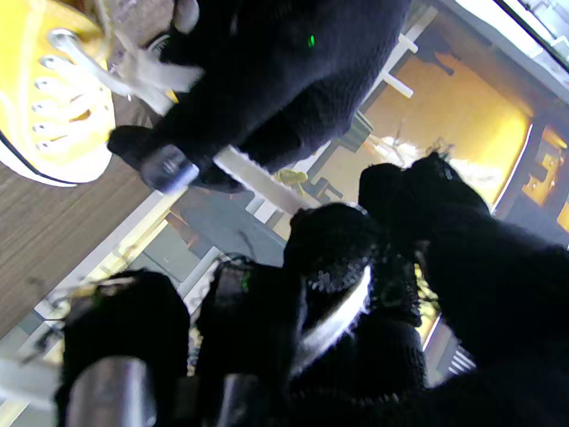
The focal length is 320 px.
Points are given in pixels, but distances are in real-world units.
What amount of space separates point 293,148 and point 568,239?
0.865 metres

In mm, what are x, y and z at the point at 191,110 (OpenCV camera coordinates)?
(-32, -35, 108)

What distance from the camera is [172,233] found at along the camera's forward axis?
52.7 cm

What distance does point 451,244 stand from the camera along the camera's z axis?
2.94 inches

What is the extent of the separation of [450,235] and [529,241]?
0.014 meters

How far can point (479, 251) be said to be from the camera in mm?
69

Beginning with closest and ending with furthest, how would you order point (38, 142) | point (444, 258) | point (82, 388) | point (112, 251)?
1. point (82, 388)
2. point (444, 258)
3. point (38, 142)
4. point (112, 251)

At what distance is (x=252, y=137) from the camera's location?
14.7cm

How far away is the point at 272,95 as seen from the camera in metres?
0.109

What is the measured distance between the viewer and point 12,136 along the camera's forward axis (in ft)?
0.543

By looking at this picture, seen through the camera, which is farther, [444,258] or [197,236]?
[197,236]

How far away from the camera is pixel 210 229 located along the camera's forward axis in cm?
54.3

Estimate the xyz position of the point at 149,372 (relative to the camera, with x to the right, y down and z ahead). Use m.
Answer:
(-0.024, 0.029, 0.056)

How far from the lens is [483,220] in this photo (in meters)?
0.076

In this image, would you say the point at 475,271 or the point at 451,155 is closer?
the point at 475,271

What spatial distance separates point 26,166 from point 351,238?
21.1 centimetres

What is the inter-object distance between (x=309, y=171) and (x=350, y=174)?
85mm

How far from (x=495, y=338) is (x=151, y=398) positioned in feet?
0.212

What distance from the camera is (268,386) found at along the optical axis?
6.0 cm

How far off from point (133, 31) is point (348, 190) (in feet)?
1.526

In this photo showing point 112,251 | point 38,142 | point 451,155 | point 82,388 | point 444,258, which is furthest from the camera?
point 451,155

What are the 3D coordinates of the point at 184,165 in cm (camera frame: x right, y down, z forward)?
(-3.6, -1.7, 11.5)
